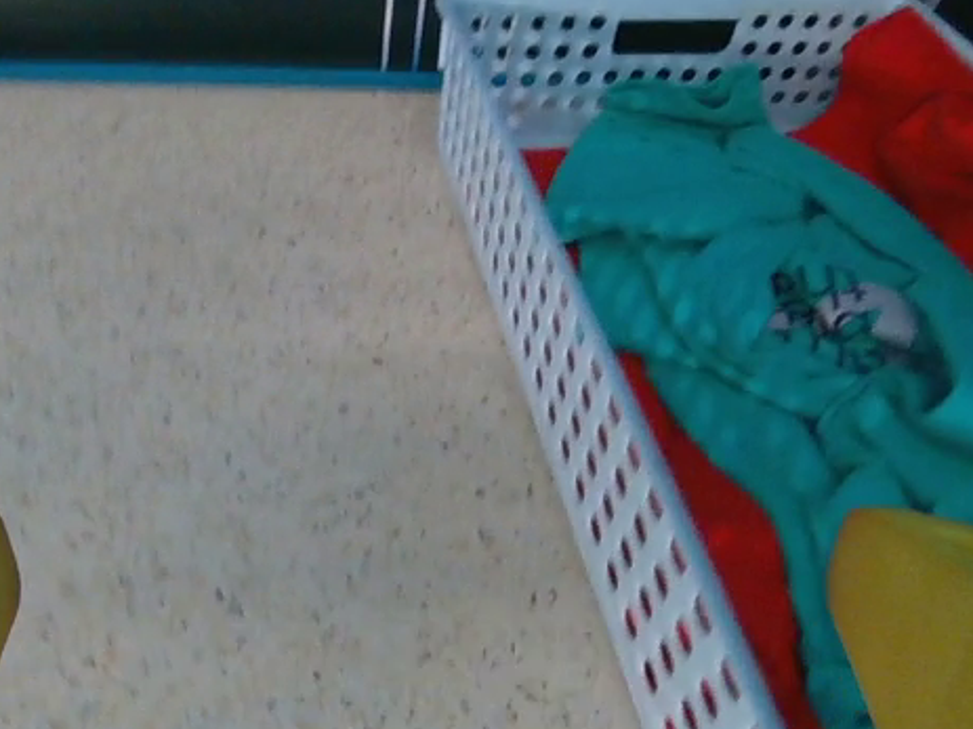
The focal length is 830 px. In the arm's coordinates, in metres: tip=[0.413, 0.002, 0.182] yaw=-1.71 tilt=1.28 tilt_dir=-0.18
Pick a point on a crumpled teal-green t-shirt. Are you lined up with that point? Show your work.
Crumpled teal-green t-shirt: pixel (784, 324)
Spot straight below the gripper: below the picture
Gap right in the picture ≈ 0.146 m
Gap up in the picture ≈ 0.151 m
Picture right, in the arm's axes = (cos(yaw), sin(yaw)) = (cos(-1.71), sin(-1.71)) = (-0.139, -0.990)
Picture up, in the arm's axes = (-sin(yaw), cos(yaw)) = (0.990, -0.139)
Move = gap right × picture right + gap up × picture up = 0.146 × (-0.139, -0.990) + 0.151 × (0.990, -0.139) = (0.129, -0.166) m
New position = tip + move = (0.413, 0.002) + (0.129, -0.166) = (0.542, -0.164) m
Distance to move = √(0.129² + (-0.166)²) = 0.210 m
Lined up (within 0.02 m)? 0.210 ≥ 0.02, so no
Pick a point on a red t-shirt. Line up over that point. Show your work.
Red t-shirt: pixel (934, 135)
Spot straight below the gripper: below the picture
Gap right in the picture ≈ 0.235 m
Gap up in the picture ≈ 0.244 m
Picture right, in the arm's axes = (cos(yaw), sin(yaw)) = (cos(-1.71), sin(-1.71)) = (-0.139, -0.990)
Picture up, in the arm's axes = (-sin(yaw), cos(yaw)) = (0.990, -0.139)
Move = gap right × picture right + gap up × picture up = 0.235 × (-0.139, -0.990) + 0.244 × (0.990, -0.139) = (0.209, -0.267) m
New position = tip + move = (0.413, 0.002) + (0.209, -0.267) = (0.622, -0.265) m
Distance to move = √(0.209² + (-0.267)²) = 0.339 m
Lined up before moving (within 0.02 m)? 0.339 ≥ 0.02, so no
